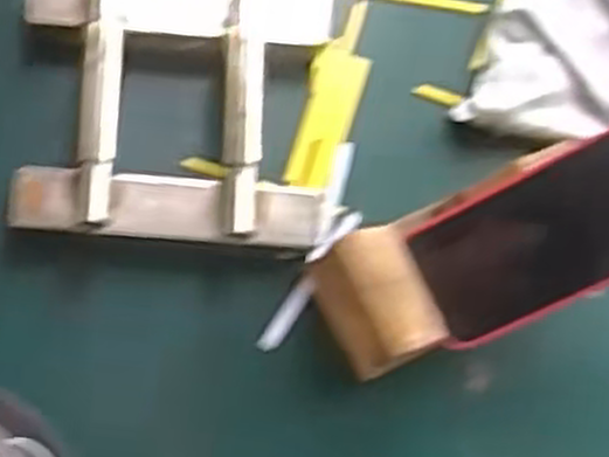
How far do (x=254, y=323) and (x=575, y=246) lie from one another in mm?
194

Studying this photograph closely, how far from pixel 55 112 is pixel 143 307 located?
14.4 centimetres

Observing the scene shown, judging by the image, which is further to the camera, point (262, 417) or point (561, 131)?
point (561, 131)

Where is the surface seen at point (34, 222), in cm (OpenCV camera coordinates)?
(-16.5, -0.5, 55.4)

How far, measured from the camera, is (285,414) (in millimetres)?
589

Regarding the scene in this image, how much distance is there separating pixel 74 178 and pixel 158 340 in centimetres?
11.6

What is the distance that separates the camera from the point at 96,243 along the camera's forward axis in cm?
59.1

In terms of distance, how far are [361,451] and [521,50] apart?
0.980ft

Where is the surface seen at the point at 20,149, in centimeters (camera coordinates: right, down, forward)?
(-18.5, -5.3, 59.3)

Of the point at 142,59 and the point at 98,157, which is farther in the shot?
the point at 142,59

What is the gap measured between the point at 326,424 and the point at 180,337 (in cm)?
10.7

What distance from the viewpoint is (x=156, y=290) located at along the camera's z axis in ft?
1.95

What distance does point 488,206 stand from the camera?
0.60 m

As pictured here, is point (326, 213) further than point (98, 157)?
Yes

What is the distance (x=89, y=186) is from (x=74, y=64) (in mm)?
118

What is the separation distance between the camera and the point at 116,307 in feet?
1.92

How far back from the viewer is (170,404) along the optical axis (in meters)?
0.58

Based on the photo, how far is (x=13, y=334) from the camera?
1.834 ft

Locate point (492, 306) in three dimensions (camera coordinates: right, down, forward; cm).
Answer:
(11.1, 4.9, 59.4)

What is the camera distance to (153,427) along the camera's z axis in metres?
0.57

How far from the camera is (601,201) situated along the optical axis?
58.5cm
